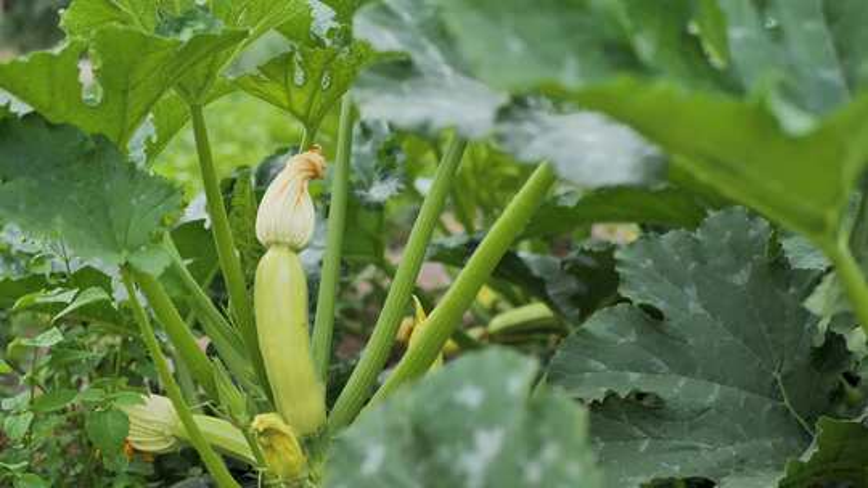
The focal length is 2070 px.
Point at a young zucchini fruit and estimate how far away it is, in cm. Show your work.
Position in the image: (290, 294)
Edges: (286, 162), (299, 435)
Size in the image = √((299 - 286)² + (435 - 162)²) = 273 px
Actual size ≈ 22.6 cm
Distance from the camera = focal length × actual size / size in the image = 2070 × 22.6 / 273 = 171.4 cm
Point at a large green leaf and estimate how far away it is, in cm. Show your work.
Position in the image: (619, 209)
Edges: (534, 217), (704, 203)
Size in the image = √((704 - 534)² + (217 - 203)²) = 171 px
Actual size ≈ 16.9 cm
Distance from the camera = focal length × actual size / size in the image = 2070 × 16.9 / 171 = 204.6 cm
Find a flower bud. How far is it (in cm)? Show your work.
Position in the image: (172, 432)
Edges: (129, 419), (249, 447)
Size in the image = √((249 - 129)² + (447 - 419)²) = 123 px
Actual size ≈ 10.7 cm
Distance from the camera = focal length × actual size / size in the image = 2070 × 10.7 / 123 = 180.1 cm
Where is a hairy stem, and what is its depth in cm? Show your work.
Position in the image: (396, 294)
Edges: (335, 429), (460, 140)
Size in the image = √((460 - 335)² + (429 - 140)²) = 315 px
Actual size ≈ 26.7 cm
Distance from the camera = focal length × actual size / size in the image = 2070 × 26.7 / 315 = 175.5 cm
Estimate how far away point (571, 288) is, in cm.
219.9
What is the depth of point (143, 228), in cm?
161.0
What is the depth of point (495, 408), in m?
1.299
